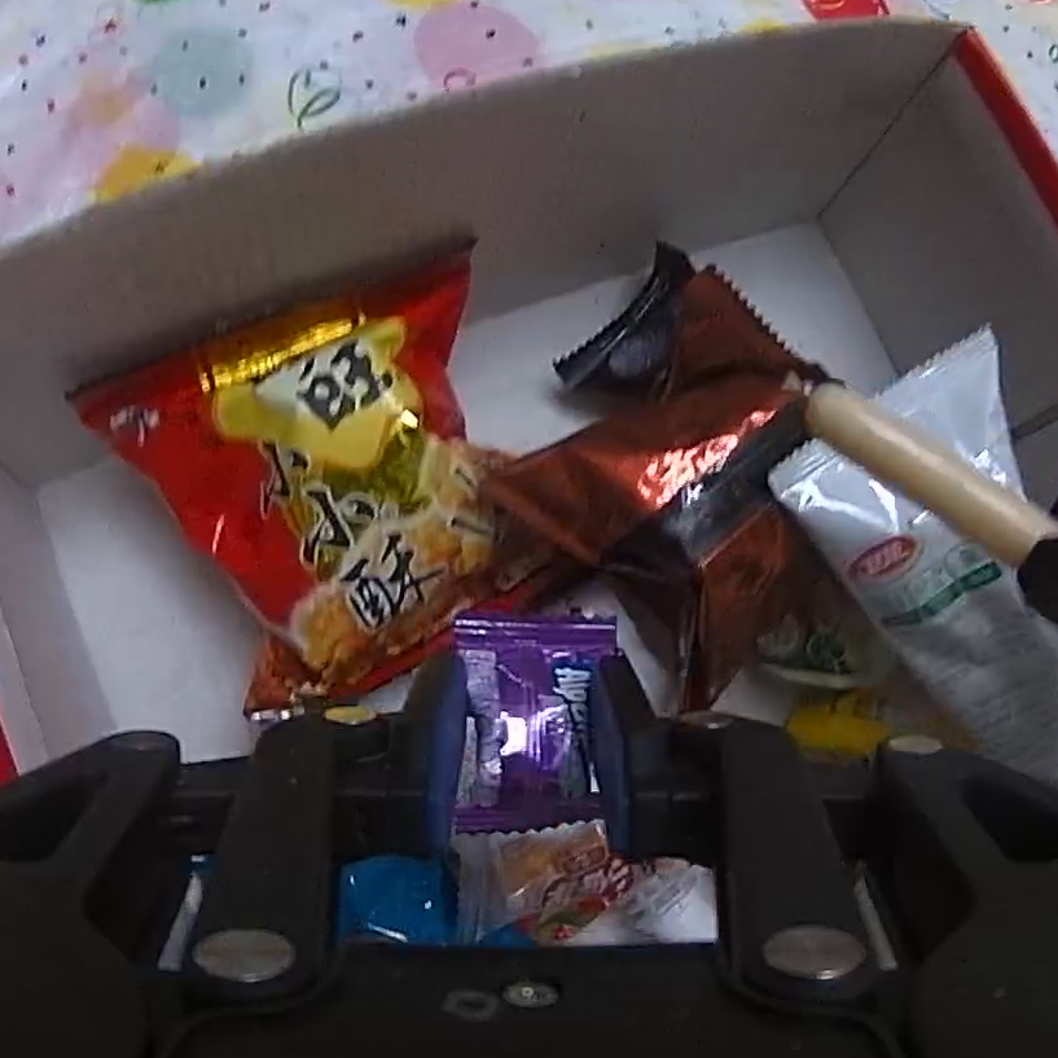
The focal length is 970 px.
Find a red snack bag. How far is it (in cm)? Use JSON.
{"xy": [304, 443], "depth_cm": 20.5}
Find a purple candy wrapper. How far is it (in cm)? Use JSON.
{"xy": [527, 671], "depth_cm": 15.1}
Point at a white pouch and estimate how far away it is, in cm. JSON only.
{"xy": [1031, 689], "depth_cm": 21.3}
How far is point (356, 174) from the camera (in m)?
0.19
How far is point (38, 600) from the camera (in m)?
0.21
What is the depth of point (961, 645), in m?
0.22
